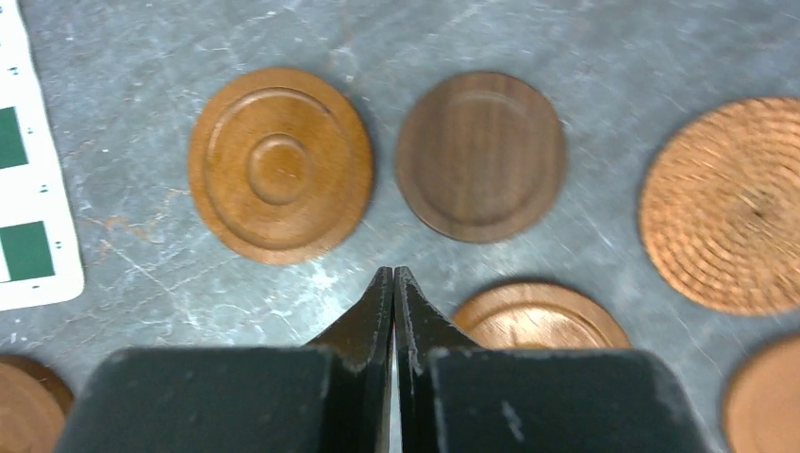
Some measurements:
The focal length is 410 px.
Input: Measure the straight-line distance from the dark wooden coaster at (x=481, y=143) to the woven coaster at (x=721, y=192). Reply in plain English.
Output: I get 122 millimetres.
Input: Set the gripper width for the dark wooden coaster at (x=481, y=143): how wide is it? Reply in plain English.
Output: About 88 millimetres.
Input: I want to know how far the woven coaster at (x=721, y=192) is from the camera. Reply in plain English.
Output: Estimated at 202 millimetres.
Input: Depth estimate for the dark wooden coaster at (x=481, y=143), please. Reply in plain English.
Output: About 215 millimetres from the camera.
